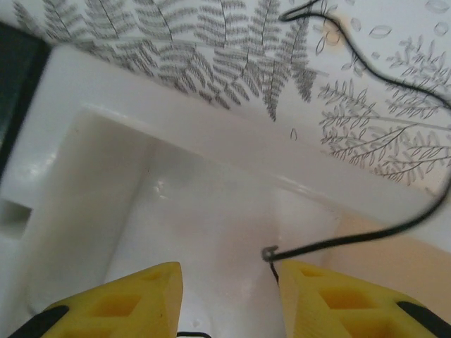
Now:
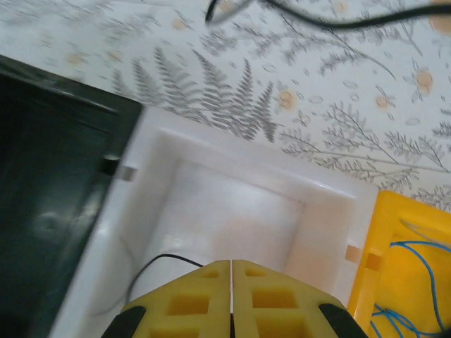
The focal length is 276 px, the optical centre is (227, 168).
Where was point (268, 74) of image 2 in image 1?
out of view
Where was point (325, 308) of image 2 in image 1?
on the gripper
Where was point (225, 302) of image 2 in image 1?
on the gripper
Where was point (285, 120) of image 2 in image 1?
[328, 66]
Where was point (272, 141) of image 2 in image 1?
[307, 99]
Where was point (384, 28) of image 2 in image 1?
out of view
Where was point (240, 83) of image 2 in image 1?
[260, 0]
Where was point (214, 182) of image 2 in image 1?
[217, 165]
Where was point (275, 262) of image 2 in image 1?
hidden
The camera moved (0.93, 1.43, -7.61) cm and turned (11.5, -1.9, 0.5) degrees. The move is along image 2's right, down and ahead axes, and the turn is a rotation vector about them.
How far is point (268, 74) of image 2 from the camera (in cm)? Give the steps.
In image 1: out of view, so can't triangulate
Depth ≈ 22.2 cm
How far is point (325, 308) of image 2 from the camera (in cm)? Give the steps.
In image 1: it moves with the camera, so can't triangulate
Depth ≈ 6.1 cm
